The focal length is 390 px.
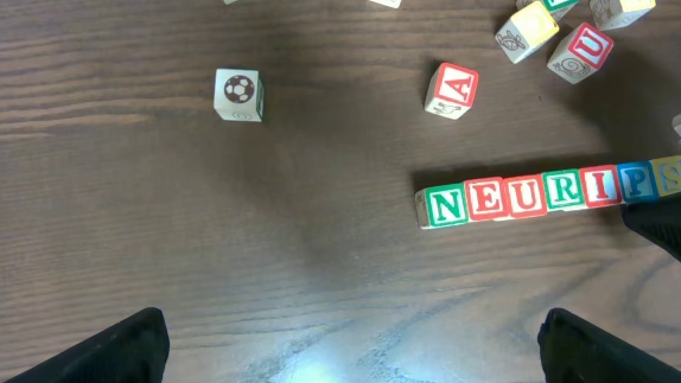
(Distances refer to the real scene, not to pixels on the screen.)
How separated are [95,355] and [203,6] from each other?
12.17 inches

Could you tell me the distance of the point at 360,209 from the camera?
0.30 meters

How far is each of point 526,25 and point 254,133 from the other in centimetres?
22.6

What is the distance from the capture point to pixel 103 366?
77 millimetres

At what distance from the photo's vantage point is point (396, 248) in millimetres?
298

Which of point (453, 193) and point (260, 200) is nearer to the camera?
point (453, 193)

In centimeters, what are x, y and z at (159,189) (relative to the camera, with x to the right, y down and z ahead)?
(-13.7, -0.2, 29.6)

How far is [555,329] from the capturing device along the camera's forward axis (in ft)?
0.28

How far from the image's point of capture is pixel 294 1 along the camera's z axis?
0.32 meters

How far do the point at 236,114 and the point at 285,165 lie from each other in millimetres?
52

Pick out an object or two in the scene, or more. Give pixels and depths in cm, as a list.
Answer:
- worktop (205, 276): 28.9 cm

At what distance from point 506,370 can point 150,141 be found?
327 millimetres

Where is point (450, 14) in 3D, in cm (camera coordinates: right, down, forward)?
(9.4, -15.0, 32.5)

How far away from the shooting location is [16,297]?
28.2 centimetres

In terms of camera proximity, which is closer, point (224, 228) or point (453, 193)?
point (453, 193)

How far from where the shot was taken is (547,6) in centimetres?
29.6

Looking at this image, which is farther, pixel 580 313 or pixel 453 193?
pixel 580 313

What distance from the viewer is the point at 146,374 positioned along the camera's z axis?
9.1cm
